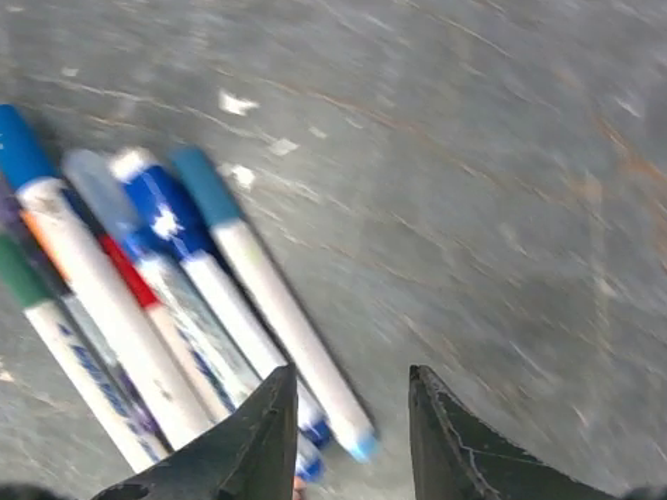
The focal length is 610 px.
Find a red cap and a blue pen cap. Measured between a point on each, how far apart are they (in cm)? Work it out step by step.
Red cap: at (132, 279), depth ≈ 21.0 cm
Blue pen cap: at (199, 176), depth ≈ 20.5 cm
Difference across the image ≈ 4.2 cm
Depth difference = 21.0 - 20.5 = 0.5 cm
Distance = √(difference across the image² + depth difference²) = √(4.2² + 0.5²) = 4.2 cm
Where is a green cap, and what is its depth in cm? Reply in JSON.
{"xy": [0, 250], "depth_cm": 22.4}
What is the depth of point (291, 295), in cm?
21.6
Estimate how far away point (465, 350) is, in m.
0.21
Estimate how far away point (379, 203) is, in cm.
20.6
